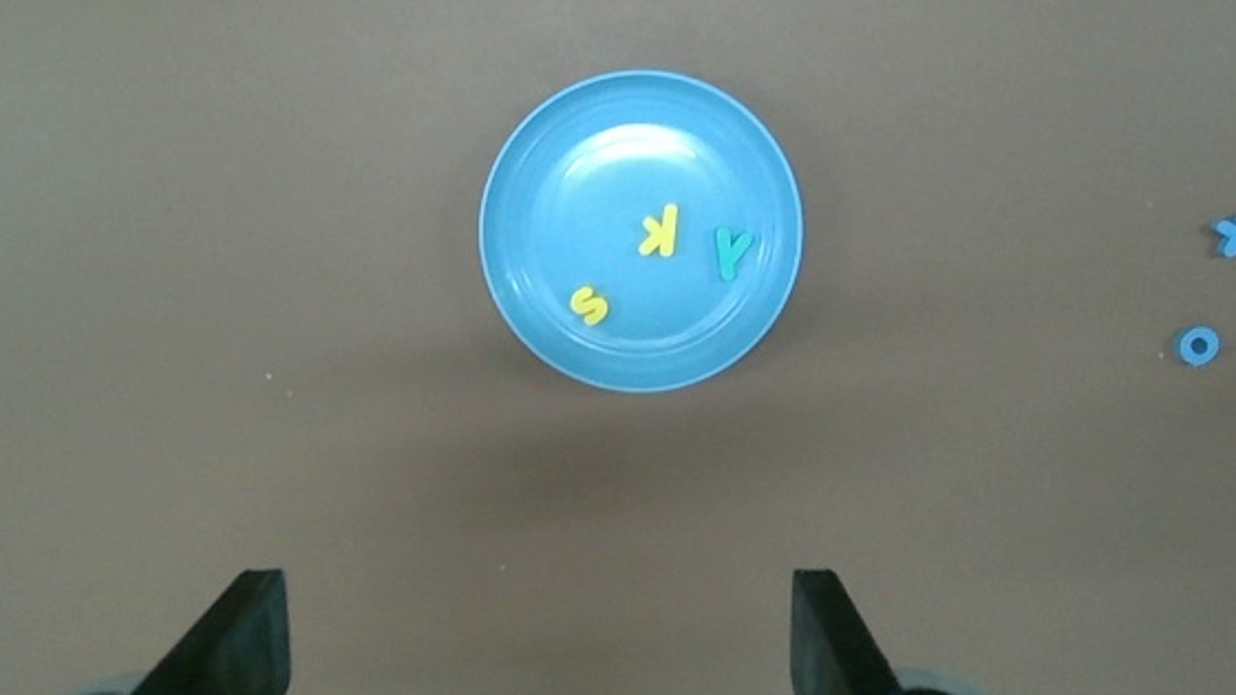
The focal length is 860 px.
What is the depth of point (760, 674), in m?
0.58
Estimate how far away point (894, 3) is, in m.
0.53
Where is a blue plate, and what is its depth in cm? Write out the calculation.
Pixel: (641, 201)
Edges: (482, 231), (802, 231)
Apparent span = 802 − 482 = 320 px
True span ≈ 19.6 cm
Depth = focal length × true span ÷ apparent span = 860 × 19.6 ÷ 320 = 52.7 cm
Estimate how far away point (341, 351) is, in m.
0.56
